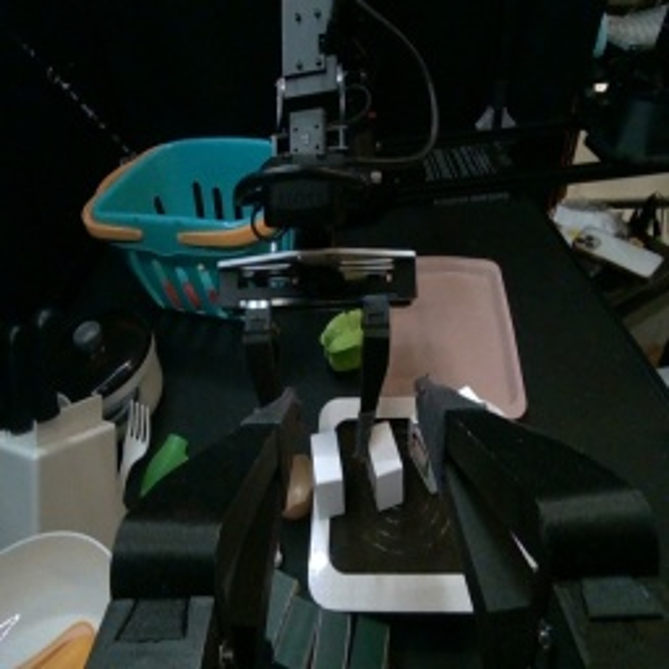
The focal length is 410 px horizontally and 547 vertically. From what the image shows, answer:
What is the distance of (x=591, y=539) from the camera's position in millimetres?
70

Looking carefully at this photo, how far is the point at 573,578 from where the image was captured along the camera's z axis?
7.0cm

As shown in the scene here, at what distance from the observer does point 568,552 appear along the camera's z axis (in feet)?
0.228

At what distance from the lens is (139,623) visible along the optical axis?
7.0 centimetres

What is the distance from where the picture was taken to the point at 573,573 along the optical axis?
0.229ft

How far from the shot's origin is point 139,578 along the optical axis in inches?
2.75
